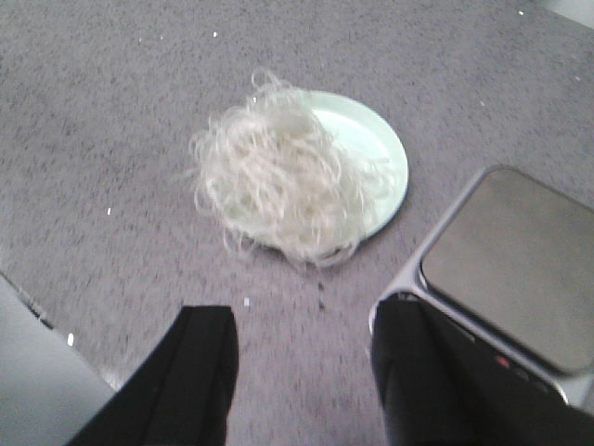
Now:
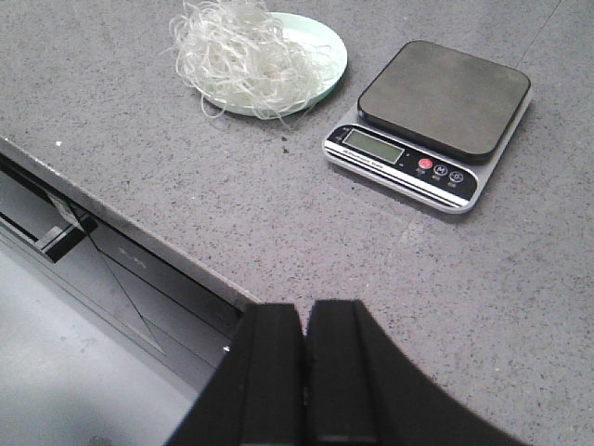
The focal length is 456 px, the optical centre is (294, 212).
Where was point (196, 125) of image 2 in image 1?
[215, 253]
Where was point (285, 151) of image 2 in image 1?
[321, 308]
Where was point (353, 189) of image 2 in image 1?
hidden
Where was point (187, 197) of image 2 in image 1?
hidden
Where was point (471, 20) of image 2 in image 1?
[564, 115]
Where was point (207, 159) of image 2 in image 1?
hidden
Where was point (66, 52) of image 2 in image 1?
[69, 121]
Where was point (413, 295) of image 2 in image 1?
out of view
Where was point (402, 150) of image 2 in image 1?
[472, 338]
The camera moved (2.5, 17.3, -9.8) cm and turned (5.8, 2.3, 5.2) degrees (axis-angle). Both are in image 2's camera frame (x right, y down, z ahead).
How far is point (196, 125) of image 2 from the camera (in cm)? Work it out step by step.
Same point in image 1: (215, 253)
Lens distortion: small
Without the rotation = (215, 253) rotated by (-5.8, -2.3, -5.2) degrees = (201, 309)
Shift in y = 309 - 125 = 184 px
Pixels from centre = 309 - 212 = 97 px
Depth = (focal length * move down - pixels from centre * move ahead) / shift = (456 * 17.3 - 97 * (-9.8)) / 184 = (7888.8 - (-950.6)) / 184 = 8839.4 / 184 = 48.0 cm
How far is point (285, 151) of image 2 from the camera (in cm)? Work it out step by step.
Same point in image 1: (321, 308)
Lens distortion: small
Without the rotation = (321, 308) rotated by (-5.8, -2.3, -5.2) degrees = (314, 355)
Shift in y = 355 - 151 = 204 px
Pixels from centre = 355 - 212 = 143 px
Depth = (focal length * move down - pixels from centre * move ahead) / shift = (456 * 17.3 - 143 * (-9.8)) / 204 = (7888.8 - (-1401.4)) / 204 = 9290.2 / 204 = 45.5 cm
